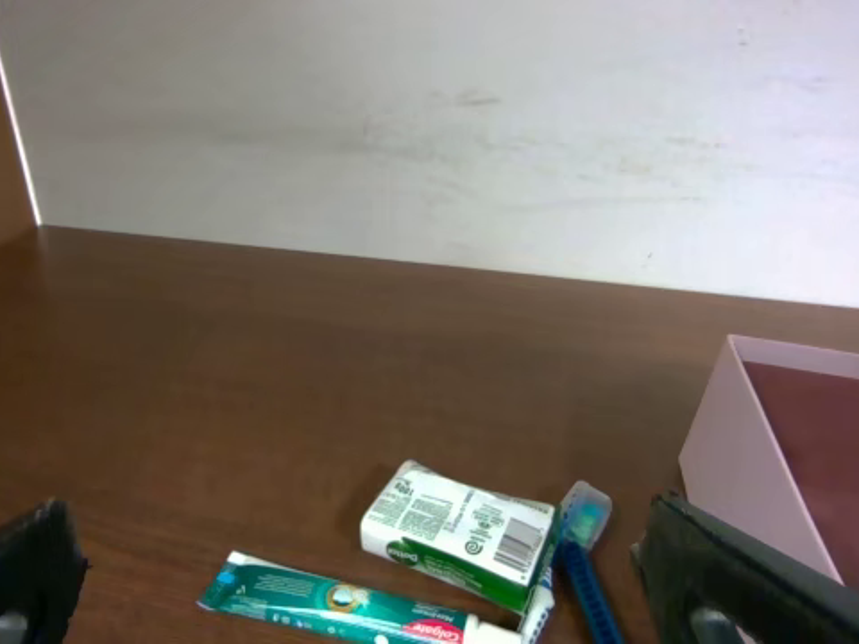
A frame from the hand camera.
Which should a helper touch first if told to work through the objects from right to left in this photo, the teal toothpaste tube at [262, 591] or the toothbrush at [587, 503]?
the toothbrush
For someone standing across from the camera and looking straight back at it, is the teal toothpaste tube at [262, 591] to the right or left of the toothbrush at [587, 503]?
right
